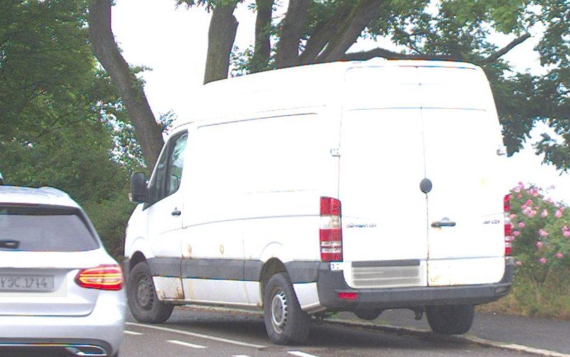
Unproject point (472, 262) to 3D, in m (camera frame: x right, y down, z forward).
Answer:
(1.71, 0.75, 19.60)

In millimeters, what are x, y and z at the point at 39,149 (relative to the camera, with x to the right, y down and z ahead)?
(-4170, -487, 36548)

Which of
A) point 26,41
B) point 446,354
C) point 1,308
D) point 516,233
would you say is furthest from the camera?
point 26,41

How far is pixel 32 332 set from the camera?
14.3 m

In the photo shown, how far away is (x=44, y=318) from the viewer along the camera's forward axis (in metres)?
14.4

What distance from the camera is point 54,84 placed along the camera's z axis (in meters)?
41.0

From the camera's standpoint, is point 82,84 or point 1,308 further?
point 82,84

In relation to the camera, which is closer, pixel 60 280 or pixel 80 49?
pixel 60 280

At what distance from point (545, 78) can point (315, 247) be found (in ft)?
44.4

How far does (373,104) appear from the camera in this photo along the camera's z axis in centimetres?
1938

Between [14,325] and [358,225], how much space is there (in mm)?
5513

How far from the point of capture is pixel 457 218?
19568 mm

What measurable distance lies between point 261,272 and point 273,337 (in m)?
0.70

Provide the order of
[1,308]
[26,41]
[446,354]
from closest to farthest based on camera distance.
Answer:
1. [1,308]
2. [446,354]
3. [26,41]

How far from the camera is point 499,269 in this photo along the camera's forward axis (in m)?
19.8

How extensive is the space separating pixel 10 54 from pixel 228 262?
17.1 metres

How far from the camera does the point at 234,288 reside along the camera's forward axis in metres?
21.7

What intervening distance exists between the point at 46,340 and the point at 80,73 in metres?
25.4

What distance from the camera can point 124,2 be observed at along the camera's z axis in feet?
110

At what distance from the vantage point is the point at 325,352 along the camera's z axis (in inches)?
747

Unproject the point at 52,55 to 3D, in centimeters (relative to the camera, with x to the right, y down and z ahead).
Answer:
(-413, -217, 3826)

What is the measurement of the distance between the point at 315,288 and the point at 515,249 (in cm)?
188

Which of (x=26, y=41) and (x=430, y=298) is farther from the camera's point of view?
(x=26, y=41)
